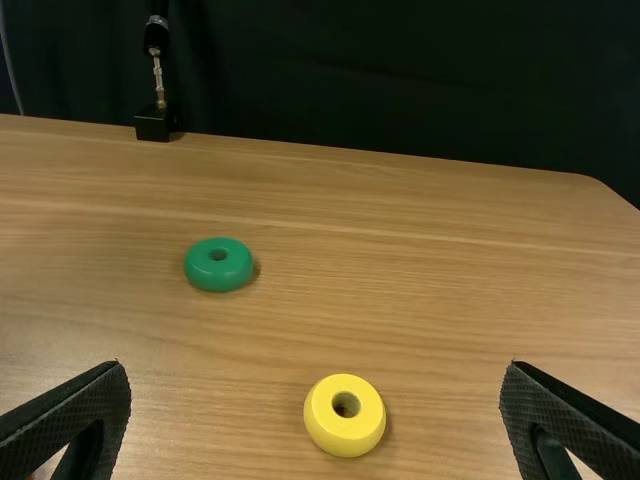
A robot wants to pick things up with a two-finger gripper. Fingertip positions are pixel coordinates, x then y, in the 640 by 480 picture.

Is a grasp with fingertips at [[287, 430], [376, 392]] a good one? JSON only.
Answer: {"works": true}

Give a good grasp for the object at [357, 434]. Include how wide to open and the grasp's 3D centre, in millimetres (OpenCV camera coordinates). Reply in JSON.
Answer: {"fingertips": [[287, 404], [399, 442]], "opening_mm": 70, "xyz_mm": [17, 110, 234]}

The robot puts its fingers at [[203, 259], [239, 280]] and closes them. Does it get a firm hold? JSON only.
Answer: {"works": false, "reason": "too_narrow"}

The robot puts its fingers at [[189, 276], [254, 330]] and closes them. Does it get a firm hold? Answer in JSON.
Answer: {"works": false, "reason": "finger_hits_object"}

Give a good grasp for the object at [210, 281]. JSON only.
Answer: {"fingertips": [[172, 273], [265, 267]]}

